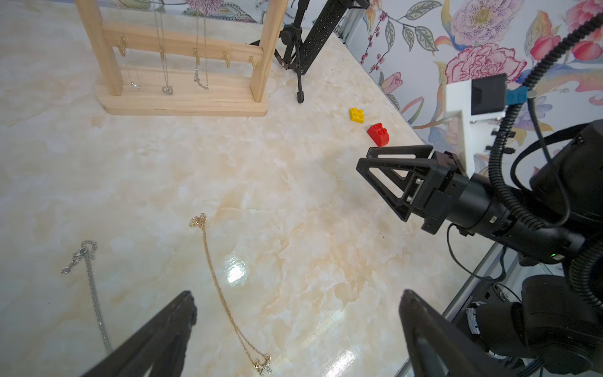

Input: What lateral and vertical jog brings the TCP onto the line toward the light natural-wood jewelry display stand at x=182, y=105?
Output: Left 18.1 cm, up 4.1 cm
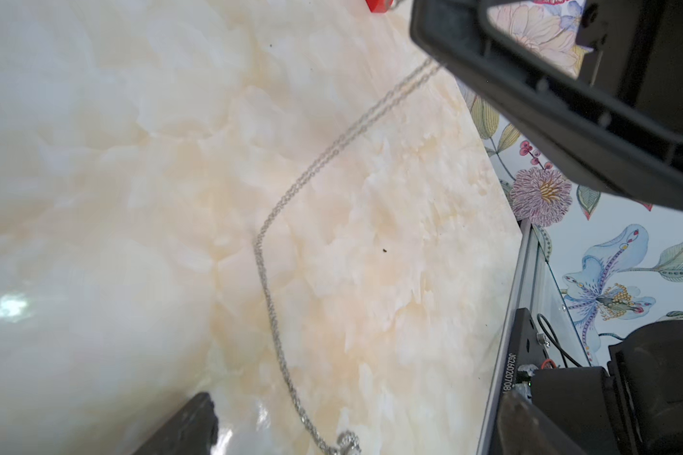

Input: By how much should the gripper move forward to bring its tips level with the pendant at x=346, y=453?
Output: Approximately 1.7 cm
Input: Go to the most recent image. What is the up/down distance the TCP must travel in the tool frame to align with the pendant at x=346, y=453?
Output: Down 4.9 cm
